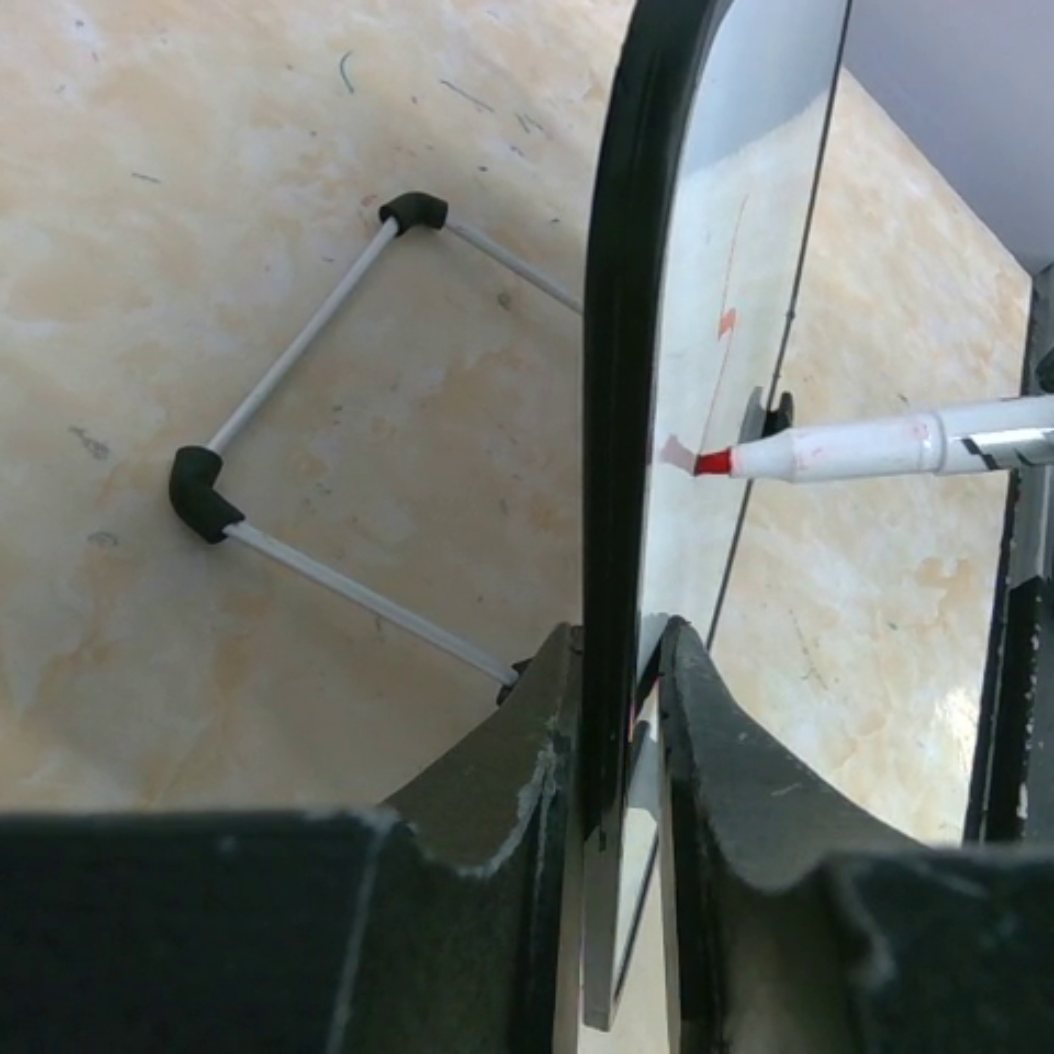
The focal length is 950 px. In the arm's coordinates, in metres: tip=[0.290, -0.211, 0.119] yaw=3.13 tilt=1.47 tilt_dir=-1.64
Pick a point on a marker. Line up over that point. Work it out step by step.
Marker: at (984, 438)
Where the gripper would land: (375, 822)
Error right in the image ≈ 0.025 m
Error up in the image ≈ 0.016 m
Image right, in the arm's axes = (cos(yaw), sin(yaw)) = (cos(3.13), sin(3.13)) = (-1.000, 0.012)
Image up, in the arm's axes = (-sin(yaw), cos(yaw)) = (-0.012, -1.000)
Move = error right × image right + error up × image up = 0.025 × (-1.000, 0.012) + 0.016 × (-0.012, -1.000) = (-0.025, -0.016) m
Target = tip + move = (0.290, -0.211) + (-0.025, -0.016) = (0.265, -0.227) m
Length of the move = √((-0.025)² + (-0.016)²) = 0.030 m
Lined up before moving (within 0.02 m)? 0.030 ≥ 0.02, so no
